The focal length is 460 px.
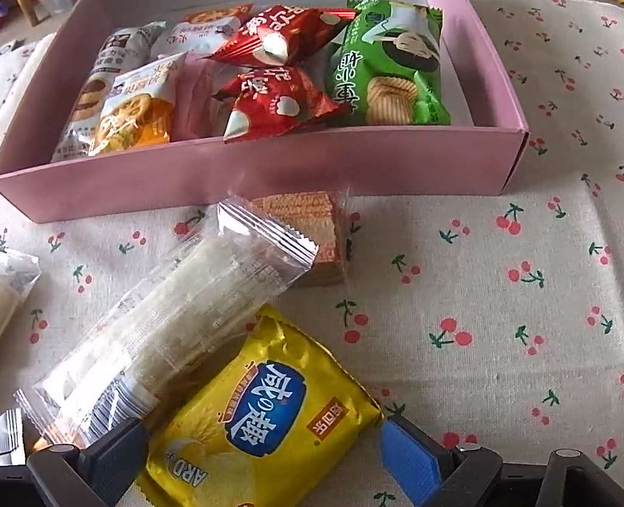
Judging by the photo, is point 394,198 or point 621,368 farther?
point 394,198

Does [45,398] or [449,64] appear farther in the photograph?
[449,64]

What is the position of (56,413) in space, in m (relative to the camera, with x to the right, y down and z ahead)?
(-0.098, 0.060, 0.150)

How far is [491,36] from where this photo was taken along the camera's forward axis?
272mm

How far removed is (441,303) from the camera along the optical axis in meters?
0.19

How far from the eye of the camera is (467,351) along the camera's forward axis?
0.573 feet

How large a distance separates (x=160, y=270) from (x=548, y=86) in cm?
24.6

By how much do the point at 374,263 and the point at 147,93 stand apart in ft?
0.43

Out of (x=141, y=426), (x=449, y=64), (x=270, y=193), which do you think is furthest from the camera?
(x=449, y=64)

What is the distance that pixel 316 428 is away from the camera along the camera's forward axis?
0.15 meters

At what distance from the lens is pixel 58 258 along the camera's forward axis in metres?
0.21

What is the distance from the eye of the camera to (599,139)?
0.22 meters

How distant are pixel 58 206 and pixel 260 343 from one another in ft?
0.44

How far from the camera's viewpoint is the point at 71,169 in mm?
184

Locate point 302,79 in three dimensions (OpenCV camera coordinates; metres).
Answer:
(-0.003, -0.076, 0.190)

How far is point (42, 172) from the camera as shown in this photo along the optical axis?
0.18 metres

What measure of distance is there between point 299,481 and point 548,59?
0.29 m
